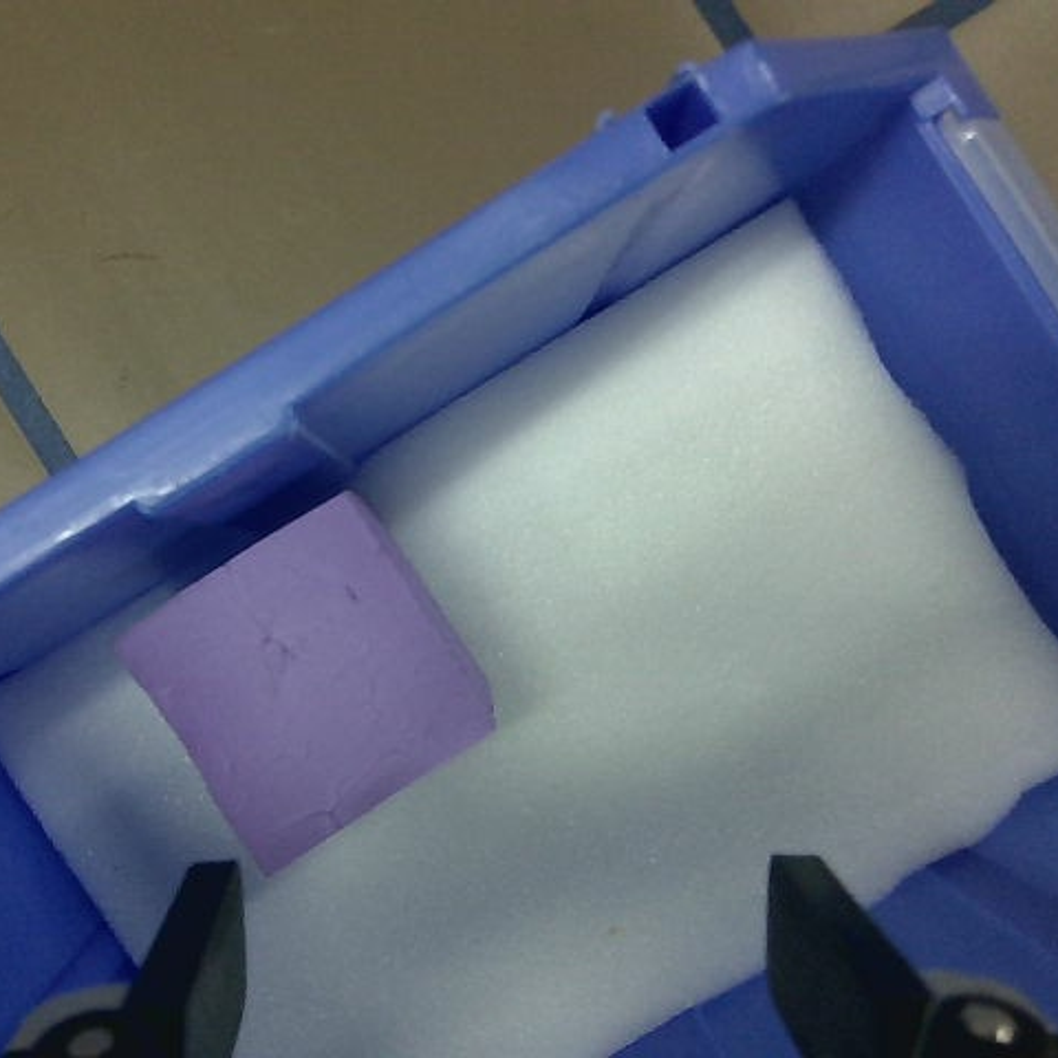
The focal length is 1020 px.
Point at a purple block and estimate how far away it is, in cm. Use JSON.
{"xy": [314, 682], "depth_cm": 20.9}
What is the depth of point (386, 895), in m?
0.271
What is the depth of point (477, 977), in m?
0.271
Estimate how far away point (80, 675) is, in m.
0.269
